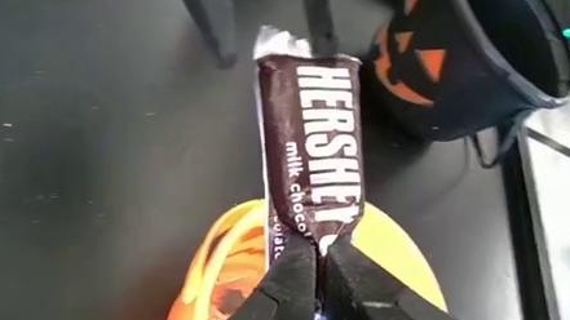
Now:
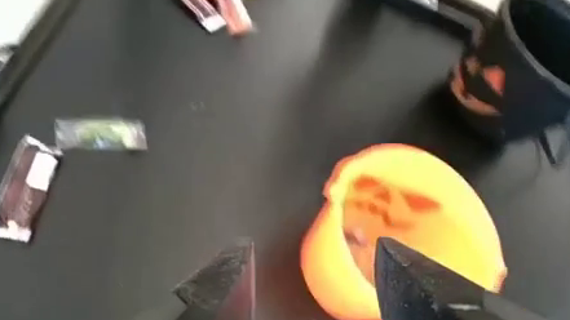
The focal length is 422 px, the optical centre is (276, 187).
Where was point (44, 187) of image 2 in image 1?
out of view
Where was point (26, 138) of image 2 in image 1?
out of view
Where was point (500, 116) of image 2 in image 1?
[433, 110]
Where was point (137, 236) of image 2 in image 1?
out of view
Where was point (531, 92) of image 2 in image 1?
[477, 84]
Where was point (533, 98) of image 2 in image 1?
[477, 93]
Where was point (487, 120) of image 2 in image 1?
[416, 112]
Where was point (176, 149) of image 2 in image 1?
out of view
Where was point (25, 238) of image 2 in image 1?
out of view
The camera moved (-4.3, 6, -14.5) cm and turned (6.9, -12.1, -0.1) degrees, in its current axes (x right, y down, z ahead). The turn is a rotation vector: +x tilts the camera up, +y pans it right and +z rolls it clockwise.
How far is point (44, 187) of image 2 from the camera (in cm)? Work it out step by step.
Match in image 1: out of view, so can't triangulate
Depth by eye ≈ 35.1 cm
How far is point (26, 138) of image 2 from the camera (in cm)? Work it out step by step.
Match in image 1: out of view, so can't triangulate
Depth by eye ≈ 37.2 cm
